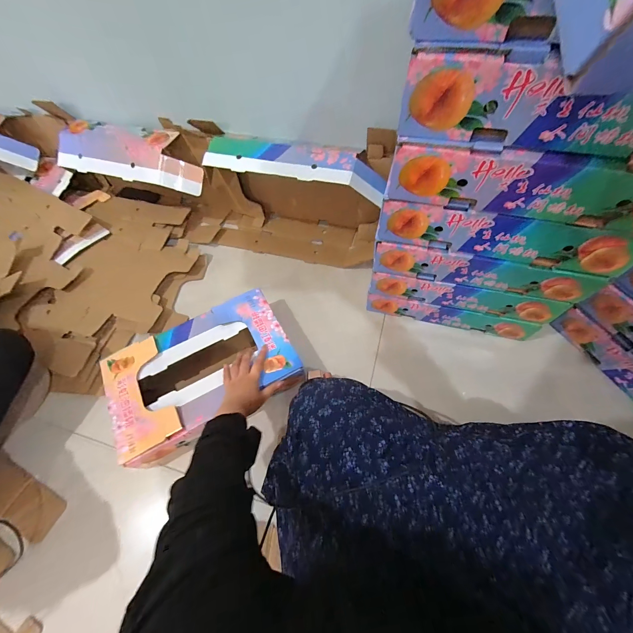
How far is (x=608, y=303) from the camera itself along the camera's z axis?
0.61m

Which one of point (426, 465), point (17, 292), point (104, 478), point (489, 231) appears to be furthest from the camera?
point (17, 292)

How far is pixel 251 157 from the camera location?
28.89 inches

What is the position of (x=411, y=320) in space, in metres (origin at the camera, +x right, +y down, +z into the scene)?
(0.250, 0.011, 0.764)

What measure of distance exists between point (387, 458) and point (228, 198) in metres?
0.90

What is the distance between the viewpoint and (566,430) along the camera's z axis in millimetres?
458

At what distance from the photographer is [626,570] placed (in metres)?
0.35

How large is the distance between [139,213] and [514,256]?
3.589 ft

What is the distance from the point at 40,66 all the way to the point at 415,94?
5.890 ft

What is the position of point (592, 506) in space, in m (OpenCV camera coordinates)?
(0.361, 0.249, 0.380)

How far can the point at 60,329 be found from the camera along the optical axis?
0.77 meters

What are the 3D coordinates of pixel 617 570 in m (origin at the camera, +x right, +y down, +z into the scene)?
(0.365, 0.307, 0.352)

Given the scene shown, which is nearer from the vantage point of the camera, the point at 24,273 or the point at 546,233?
the point at 546,233

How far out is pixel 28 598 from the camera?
53.6 centimetres

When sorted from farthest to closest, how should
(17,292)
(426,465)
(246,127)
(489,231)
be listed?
(246,127)
(17,292)
(489,231)
(426,465)

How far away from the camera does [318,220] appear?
3.198ft

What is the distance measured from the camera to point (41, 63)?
1255mm

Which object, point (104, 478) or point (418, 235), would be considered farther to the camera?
point (104, 478)

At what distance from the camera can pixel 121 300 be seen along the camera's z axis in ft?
2.67

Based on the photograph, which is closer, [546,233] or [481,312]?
[546,233]

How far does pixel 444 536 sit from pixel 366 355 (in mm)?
400

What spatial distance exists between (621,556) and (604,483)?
7.8 centimetres

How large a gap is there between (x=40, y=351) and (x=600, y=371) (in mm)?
1350
